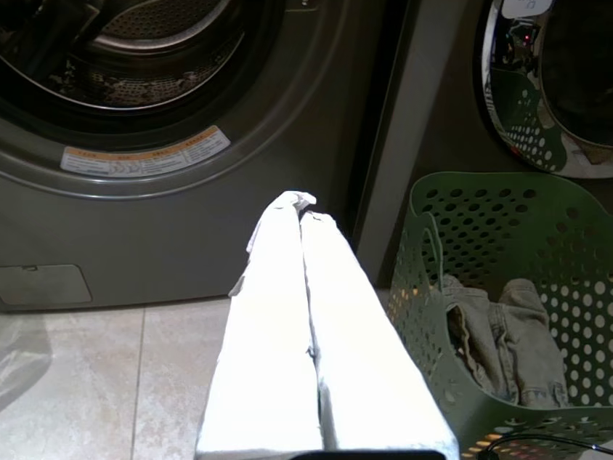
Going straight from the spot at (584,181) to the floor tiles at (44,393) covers 89.1 cm.
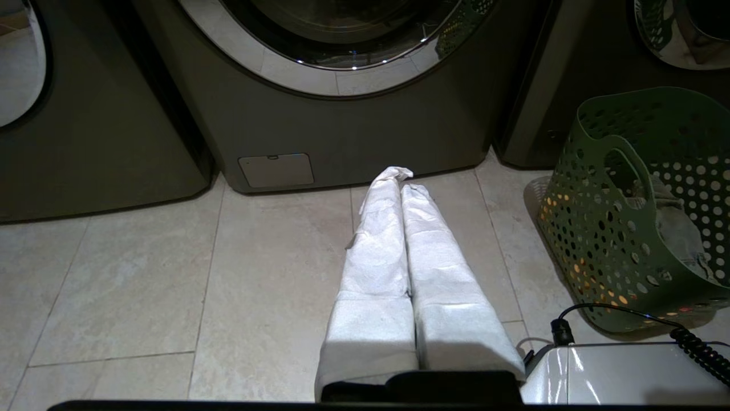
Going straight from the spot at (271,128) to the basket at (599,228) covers 60.5 cm.
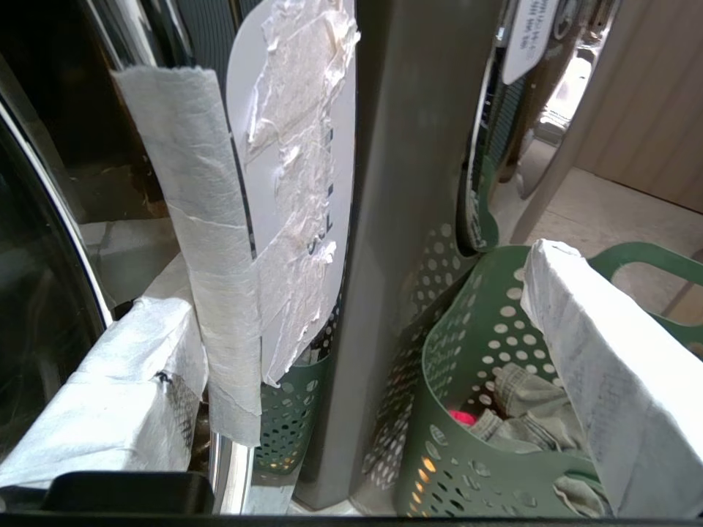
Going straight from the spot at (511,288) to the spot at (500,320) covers 3.8 cm.
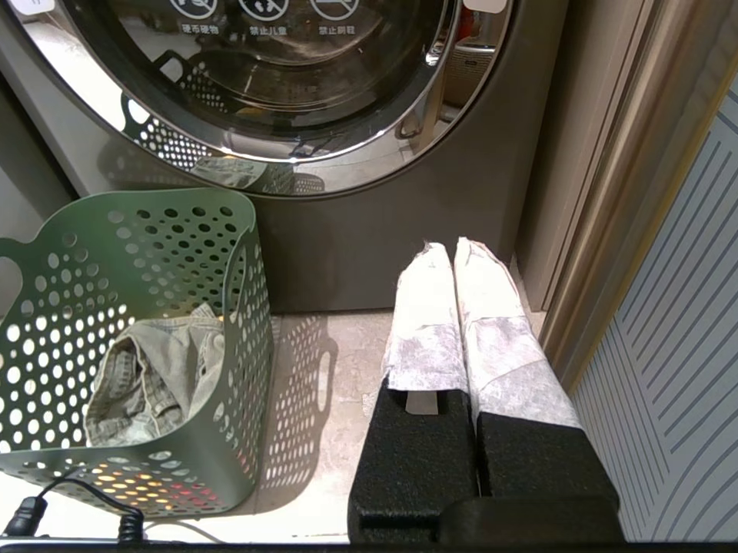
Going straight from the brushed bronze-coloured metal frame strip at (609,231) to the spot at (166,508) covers 62.5 cm.
